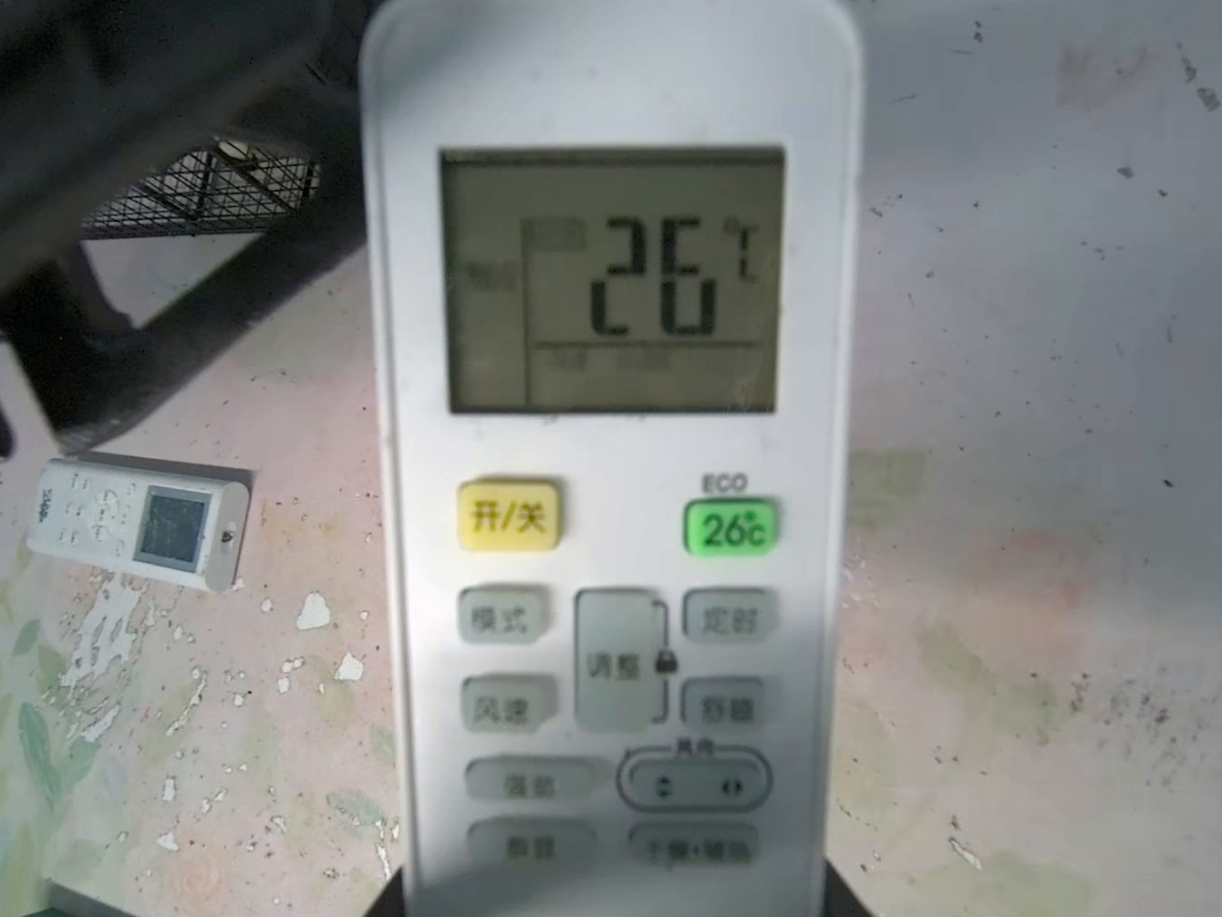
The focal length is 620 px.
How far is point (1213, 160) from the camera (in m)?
0.213
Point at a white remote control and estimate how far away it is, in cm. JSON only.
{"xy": [615, 535], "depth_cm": 6.1}
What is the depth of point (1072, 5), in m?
0.234
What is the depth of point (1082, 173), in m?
0.226
